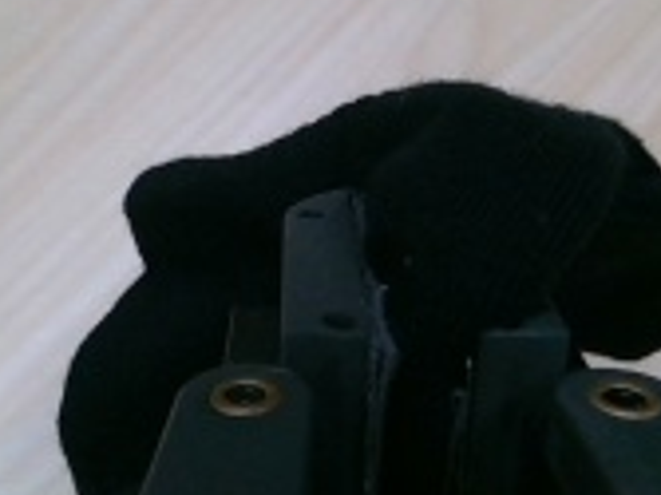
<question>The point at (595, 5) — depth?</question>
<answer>Around 0.308m.</answer>
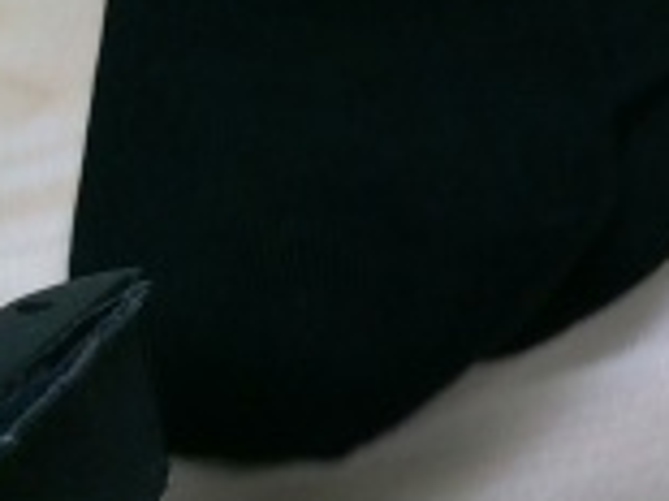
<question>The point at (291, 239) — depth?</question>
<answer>Around 0.143m.</answer>
